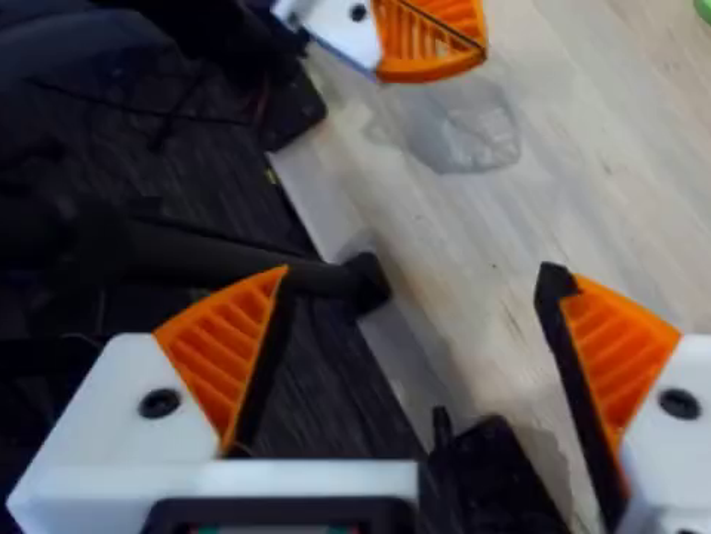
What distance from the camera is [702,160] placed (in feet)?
1.256

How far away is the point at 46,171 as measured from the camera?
1.739m

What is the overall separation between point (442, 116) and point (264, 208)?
1056mm

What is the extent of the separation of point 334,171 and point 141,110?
1.354 meters

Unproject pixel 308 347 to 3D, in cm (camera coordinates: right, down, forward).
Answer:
(-11.2, 19.9, 135.6)

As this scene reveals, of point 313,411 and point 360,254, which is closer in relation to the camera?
point 360,254

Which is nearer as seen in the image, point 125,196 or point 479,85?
point 479,85

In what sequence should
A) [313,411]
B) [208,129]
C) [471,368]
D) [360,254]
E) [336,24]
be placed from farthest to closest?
[208,129] → [313,411] → [360,254] → [471,368] → [336,24]

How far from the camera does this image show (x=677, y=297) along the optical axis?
1.248ft

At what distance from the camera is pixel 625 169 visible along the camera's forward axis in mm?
402

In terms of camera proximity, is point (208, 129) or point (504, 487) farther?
point (208, 129)

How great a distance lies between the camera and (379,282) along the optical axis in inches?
17.94

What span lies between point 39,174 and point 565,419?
1.797m

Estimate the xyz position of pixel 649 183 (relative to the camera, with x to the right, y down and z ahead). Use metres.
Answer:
(0.225, -0.064, 0.395)

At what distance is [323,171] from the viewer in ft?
1.619

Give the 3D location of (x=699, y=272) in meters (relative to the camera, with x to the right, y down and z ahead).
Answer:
(0.253, 0.004, 0.377)

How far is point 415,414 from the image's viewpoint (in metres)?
0.442

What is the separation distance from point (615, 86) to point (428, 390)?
0.286 metres

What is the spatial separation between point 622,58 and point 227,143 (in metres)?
1.269

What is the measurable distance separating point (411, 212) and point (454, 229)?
4.0cm

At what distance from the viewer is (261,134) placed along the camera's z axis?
19.97 inches

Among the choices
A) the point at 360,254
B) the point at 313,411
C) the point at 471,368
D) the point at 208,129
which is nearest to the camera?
the point at 471,368

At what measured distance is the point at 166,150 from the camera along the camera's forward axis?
1.600 m
